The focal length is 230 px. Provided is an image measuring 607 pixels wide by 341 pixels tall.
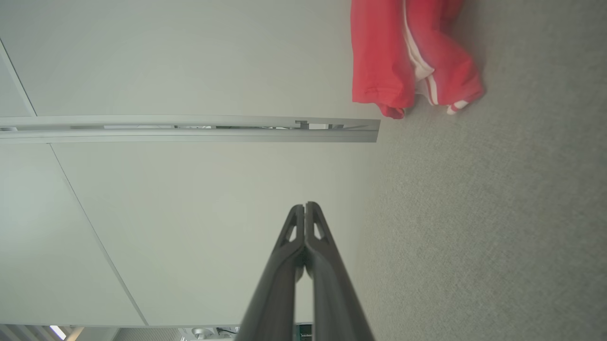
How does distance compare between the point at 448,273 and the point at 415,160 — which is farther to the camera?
the point at 415,160

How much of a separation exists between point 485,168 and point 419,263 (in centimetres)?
13.2

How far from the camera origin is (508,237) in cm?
14.4

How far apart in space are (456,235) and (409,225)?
0.278 ft

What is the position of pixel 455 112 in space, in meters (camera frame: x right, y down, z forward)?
(0.121, -0.046, 0.182)

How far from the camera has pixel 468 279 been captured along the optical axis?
17.7 cm

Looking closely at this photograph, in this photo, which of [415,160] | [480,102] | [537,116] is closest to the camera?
[537,116]

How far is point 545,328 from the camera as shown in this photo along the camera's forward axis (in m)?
0.120

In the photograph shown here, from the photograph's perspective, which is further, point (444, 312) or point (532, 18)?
point (444, 312)

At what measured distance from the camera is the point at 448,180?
0.202m

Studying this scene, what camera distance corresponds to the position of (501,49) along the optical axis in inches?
5.90

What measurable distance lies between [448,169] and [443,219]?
0.150 ft

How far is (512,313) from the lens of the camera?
5.50 inches

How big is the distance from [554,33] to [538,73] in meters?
0.021

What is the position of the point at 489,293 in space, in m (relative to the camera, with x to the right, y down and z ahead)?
(0.130, 0.087, 0.158)

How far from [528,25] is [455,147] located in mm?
92

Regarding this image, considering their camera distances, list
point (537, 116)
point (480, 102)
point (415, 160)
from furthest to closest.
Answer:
point (415, 160) → point (480, 102) → point (537, 116)

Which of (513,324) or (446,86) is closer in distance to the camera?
(513,324)

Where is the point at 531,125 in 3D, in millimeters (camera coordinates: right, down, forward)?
(132, -25, 129)

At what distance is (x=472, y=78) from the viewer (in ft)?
0.534

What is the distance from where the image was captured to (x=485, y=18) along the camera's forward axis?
0.537ft

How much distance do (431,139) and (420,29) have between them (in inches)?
4.15

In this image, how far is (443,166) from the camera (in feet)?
0.688
